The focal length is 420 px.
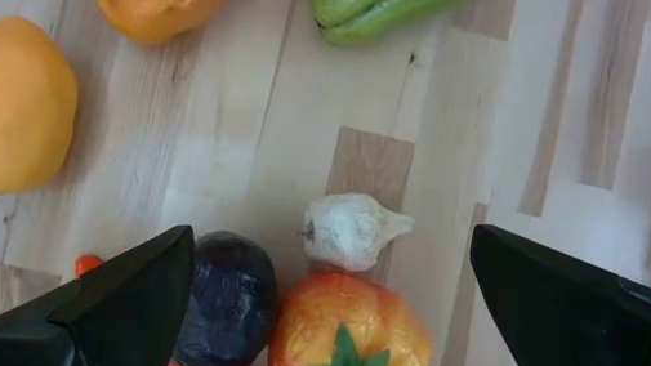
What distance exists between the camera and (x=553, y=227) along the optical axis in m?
0.266

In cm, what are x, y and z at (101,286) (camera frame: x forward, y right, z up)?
(6.9, -3.9, -1.8)

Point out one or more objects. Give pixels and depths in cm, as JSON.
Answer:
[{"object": "orange-red tomato", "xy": [349, 349], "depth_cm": 18.1}]

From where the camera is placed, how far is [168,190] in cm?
22.7

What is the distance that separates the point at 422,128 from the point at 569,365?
18.6 cm

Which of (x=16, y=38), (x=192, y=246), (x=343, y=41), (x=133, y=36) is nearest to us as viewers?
(x=192, y=246)

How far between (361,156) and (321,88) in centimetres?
4.6

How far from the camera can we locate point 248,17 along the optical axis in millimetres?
233

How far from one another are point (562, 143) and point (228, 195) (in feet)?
0.676

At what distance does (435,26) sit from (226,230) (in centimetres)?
17.2

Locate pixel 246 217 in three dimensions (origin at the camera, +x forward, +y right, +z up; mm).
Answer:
(234, -45, -19)

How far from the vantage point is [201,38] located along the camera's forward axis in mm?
229

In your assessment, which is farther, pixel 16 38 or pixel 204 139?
pixel 204 139

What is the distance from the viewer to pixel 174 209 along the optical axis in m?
0.227

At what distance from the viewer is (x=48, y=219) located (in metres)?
0.216

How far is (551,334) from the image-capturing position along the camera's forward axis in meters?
0.082

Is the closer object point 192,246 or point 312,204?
point 192,246

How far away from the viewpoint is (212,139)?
0.231m
